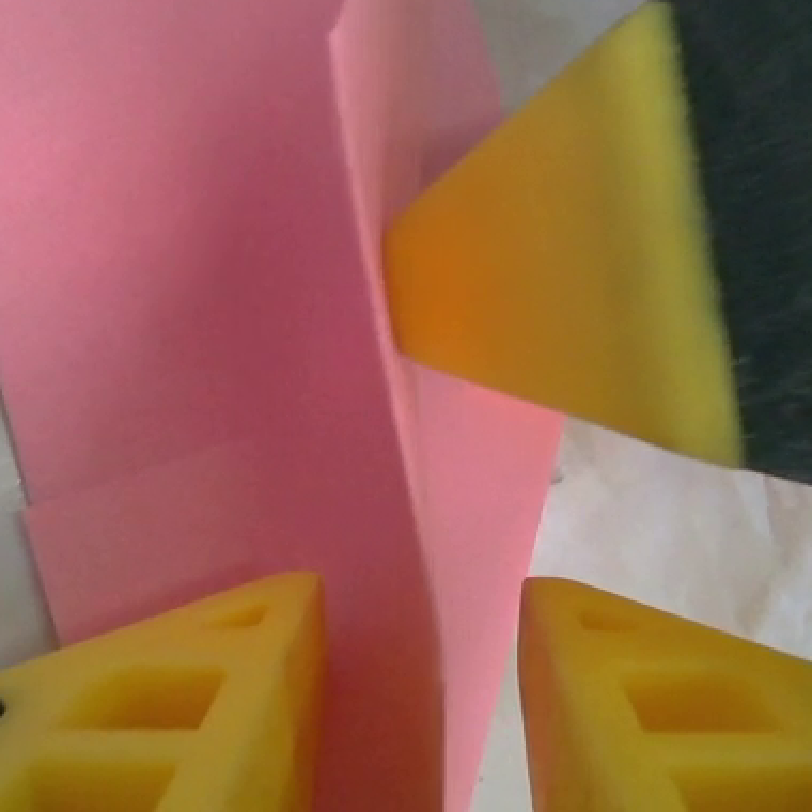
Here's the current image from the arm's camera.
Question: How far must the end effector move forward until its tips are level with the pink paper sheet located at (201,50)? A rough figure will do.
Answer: 2 in.

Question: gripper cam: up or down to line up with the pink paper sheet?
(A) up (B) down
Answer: A

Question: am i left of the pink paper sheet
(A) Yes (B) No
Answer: B

